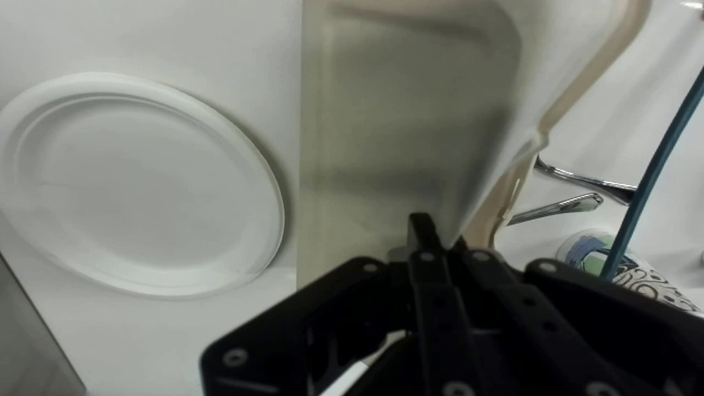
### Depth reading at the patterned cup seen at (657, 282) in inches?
12.6

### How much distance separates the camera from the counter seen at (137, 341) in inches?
18.5

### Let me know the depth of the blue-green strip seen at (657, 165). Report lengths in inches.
10.8

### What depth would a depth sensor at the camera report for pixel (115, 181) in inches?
13.3

